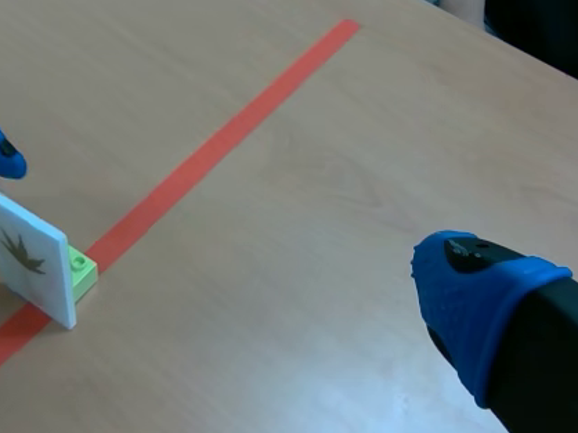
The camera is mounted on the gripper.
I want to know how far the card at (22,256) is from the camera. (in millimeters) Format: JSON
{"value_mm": 291}
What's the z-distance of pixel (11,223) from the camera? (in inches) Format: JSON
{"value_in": 10.7}
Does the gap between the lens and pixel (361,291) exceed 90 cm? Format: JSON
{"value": false}
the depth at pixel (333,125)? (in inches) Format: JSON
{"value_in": 18.8}
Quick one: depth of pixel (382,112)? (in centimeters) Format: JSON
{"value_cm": 49.8}
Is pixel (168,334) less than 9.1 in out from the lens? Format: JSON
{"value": false}
